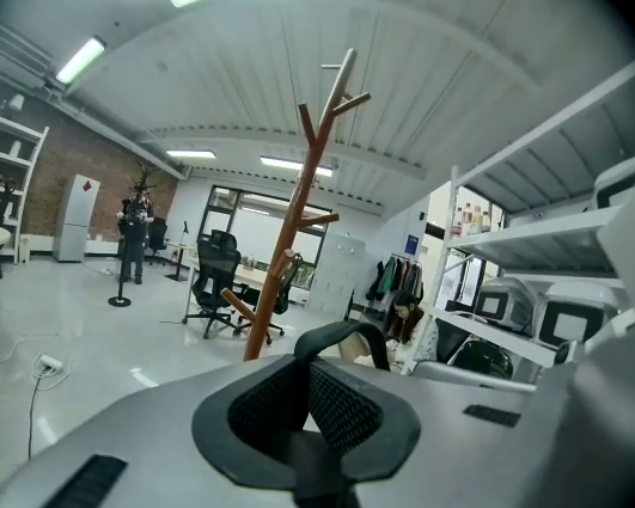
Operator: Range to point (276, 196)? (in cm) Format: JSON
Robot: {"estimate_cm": 435.7}
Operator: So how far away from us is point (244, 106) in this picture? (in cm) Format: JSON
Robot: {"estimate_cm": 202.5}
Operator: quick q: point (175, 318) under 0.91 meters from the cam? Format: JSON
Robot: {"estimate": false}
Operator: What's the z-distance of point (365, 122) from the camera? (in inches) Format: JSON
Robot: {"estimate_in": 78.3}
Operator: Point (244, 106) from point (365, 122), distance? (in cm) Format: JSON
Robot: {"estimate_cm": 162.7}
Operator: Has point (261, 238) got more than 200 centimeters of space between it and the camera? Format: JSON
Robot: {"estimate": true}
